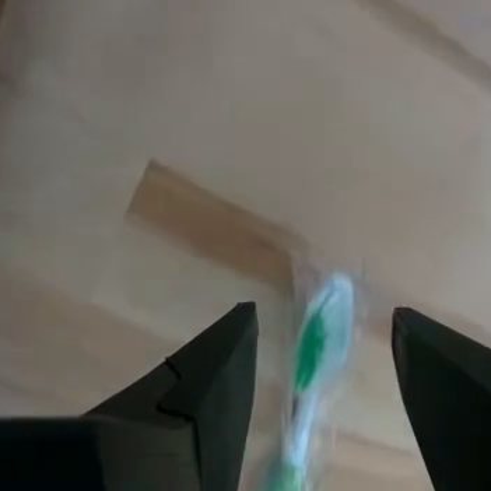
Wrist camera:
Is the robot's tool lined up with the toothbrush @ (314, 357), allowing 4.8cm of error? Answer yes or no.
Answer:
yes
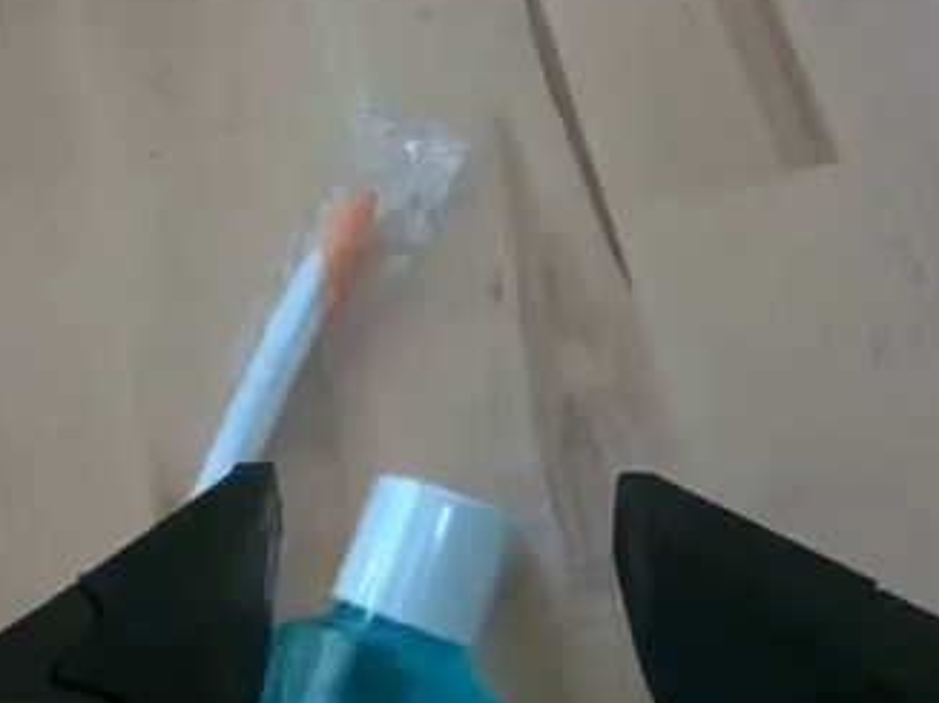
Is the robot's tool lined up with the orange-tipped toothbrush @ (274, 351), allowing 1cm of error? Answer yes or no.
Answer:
no
